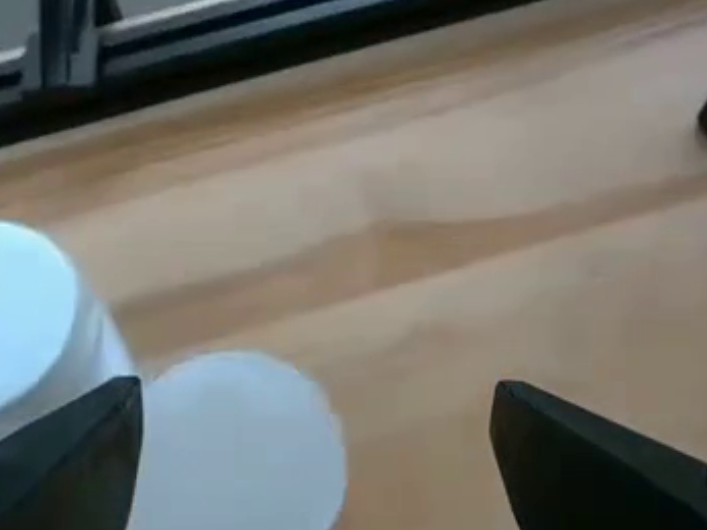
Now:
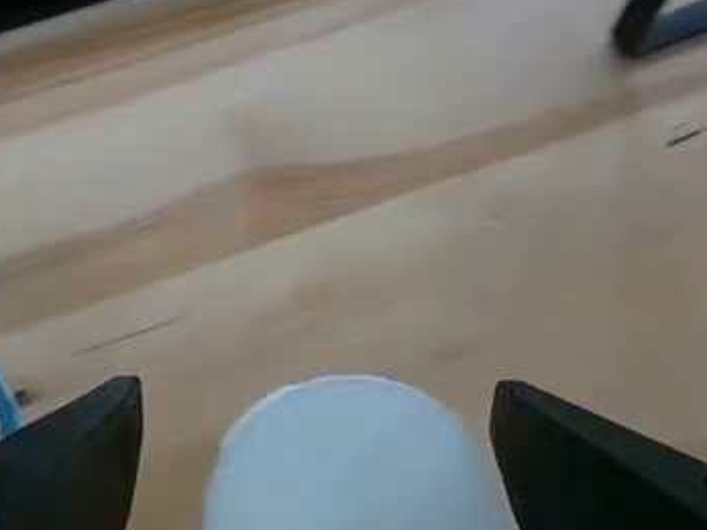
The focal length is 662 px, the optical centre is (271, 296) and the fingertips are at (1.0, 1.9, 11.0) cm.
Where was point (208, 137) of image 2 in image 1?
[340, 195]
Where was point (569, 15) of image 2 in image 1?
[660, 101]
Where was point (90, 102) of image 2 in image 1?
[240, 162]
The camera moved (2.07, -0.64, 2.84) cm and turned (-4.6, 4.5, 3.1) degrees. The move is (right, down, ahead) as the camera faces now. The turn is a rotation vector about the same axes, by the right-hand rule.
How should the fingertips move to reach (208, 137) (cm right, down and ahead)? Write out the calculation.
Same point in image 1: (340, 195)
Lens distortion: small
With the camera's turn undone = (340, 195) rotated by (4.6, -4.5, -3.1) degrees = (281, 138)
Shift in x = 281 - 208 = 73 px
Pixels from centre = 281 - 271 = 10 px
Depth = (focal length · move right - pixels from centre · move ahead) / shift = (662 · 2.07 - 10 · 2.84) / 73 = (1370.34 - 28.4) / 73 = 1341.94 / 73 = 18.4 cm
Right of the camera = (x - centre x) · depth / focal length = (208 - 271) · 18.4 / 662 = -1.8 cm
Down from the camera = (y - centre y) · depth / focal length = (137 - 296) · 18.4 / 662 = -4.4 cm
Offset = (right, down, depth) - fingertips = (-1.8, -4.4, 18.4) - (1.0, 1.9, 11.0) = (-2.8, -6.3, 7.4) cm
Between the fingers? no
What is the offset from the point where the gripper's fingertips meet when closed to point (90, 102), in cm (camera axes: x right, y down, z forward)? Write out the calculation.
Same point in image 1: (240, 162)
Lens distortion: small
With the camera's turn undone = (240, 162) rotated by (4.6, -4.5, -3.1) degrees = (178, 108)
Shift in x = 178 - 90 = 88 px
Pixels from centre = 178 - 271 = -93 px
Depth = (focal length · move right - pixels from centre · move ahead) / shift = (662 · 2.07 - (-93) · 2.84) / 88 = (1370.34 - (-264.12)) / 88 = 1634.46 / 88 = 18.6 cm
Right of the camera = (x - centre x) · depth / focal length = (90 - 271) · 18.6 / 662 = -5.1 cm
Down from the camera = (y - centre y) · depth / focal length = (102 - 296) · 18.6 / 662 = -5.5 cm
Offset = (right, down, depth) - fingertips = (-5.1, -5.5, 18.6) - (1.0, 1.9, 11.0) = (-6.1, -7.4, 7.6) cm
Between the fingers? no
